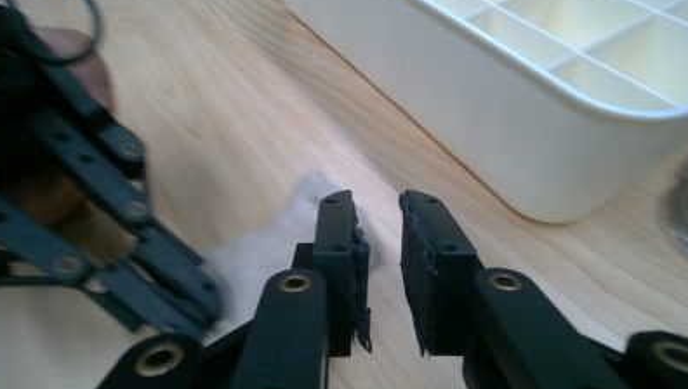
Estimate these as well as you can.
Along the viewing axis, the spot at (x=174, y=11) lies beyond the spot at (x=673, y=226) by 5.8 inches.
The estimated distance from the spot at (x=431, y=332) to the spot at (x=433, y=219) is 1.0 inches.
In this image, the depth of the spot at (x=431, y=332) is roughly 3.1 inches.
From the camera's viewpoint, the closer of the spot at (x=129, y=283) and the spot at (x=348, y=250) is the spot at (x=348, y=250).
